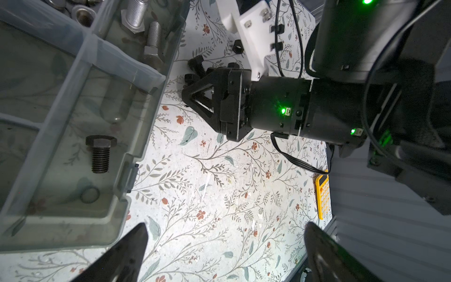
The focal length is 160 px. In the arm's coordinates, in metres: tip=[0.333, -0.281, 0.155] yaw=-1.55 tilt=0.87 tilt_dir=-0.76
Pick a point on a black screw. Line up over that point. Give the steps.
Black screw: pixel (101, 143)
Going straight down, the gripper lands at: (153, 194)
Error right in the image ≈ -0.057 m
Error up in the image ≈ 0.055 m
Image right, in the arm's axes = (cos(yaw), sin(yaw)) = (cos(-1.55), sin(-1.55)) = (0.021, -1.000)
Image up, in the arm's axes = (-sin(yaw), cos(yaw)) = (1.000, 0.021)
Move = error right × image right + error up × image up = -0.057 × (0.021, -1.000) + 0.055 × (1.000, 0.021) = (0.054, 0.058) m
New position = tip + move = (0.333, -0.281) + (0.054, 0.058) = (0.387, -0.223) m
Length of the move = √(0.054² + 0.058²) = 0.079 m
Lined up before moving (within 0.02 m)? 0.079 ≥ 0.02, so no
